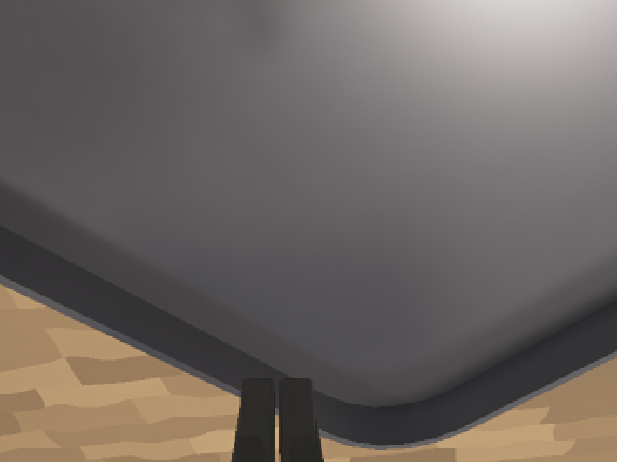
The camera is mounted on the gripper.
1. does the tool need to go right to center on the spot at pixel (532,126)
yes
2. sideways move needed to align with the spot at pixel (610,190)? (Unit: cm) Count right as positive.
+10.6
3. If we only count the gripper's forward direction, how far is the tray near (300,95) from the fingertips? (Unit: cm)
8.2
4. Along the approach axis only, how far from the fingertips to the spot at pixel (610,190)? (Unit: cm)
8.6
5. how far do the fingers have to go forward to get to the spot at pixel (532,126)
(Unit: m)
0.084
